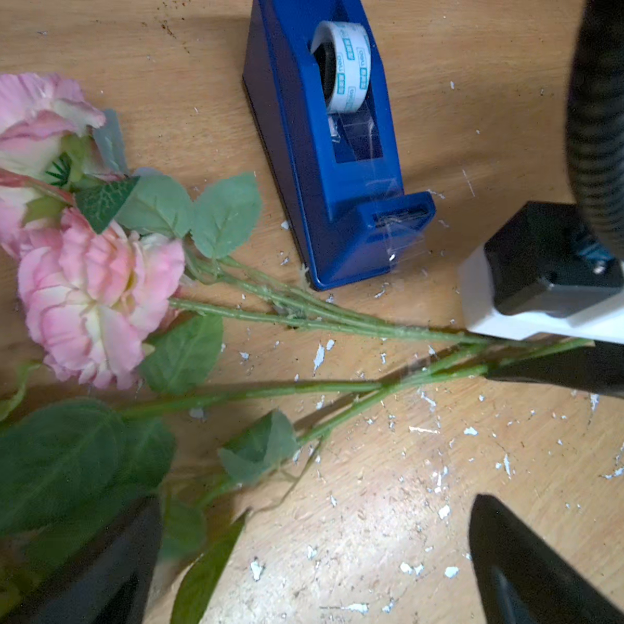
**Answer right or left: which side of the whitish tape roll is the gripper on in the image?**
Left.

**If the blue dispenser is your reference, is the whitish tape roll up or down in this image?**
Up.

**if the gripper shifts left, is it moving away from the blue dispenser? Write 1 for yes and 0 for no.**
1

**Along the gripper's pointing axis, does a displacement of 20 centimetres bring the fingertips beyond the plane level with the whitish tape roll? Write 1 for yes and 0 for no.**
1

